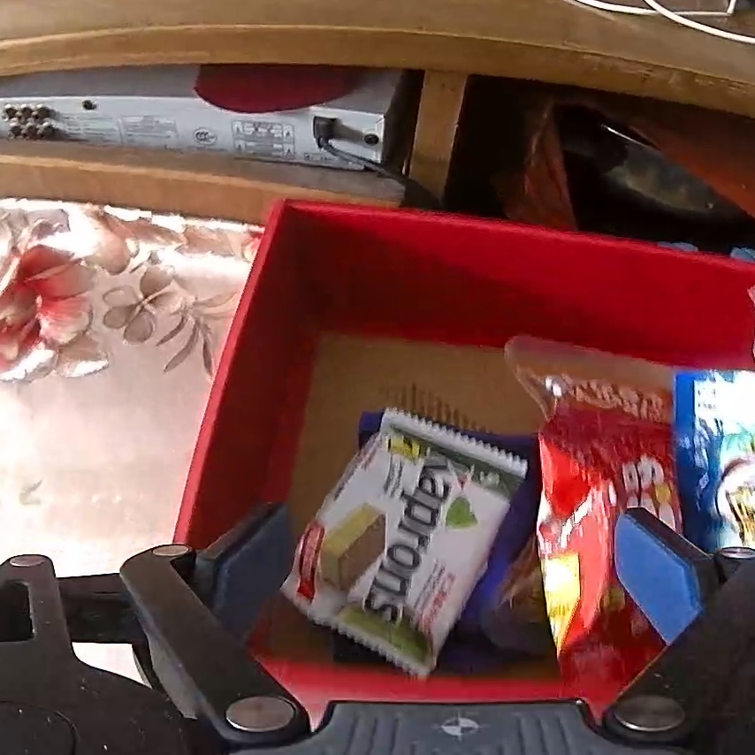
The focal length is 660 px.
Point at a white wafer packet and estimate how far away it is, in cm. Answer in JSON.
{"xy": [408, 540], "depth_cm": 21.6}
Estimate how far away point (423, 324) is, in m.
0.303
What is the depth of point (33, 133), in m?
0.322
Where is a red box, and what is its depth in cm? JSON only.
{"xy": [426, 284], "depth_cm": 28.6}
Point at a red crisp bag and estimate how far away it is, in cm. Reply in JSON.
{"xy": [603, 487], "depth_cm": 20.5}
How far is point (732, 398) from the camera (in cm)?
22.5
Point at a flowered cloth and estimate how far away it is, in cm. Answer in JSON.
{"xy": [46, 337], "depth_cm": 27.6}
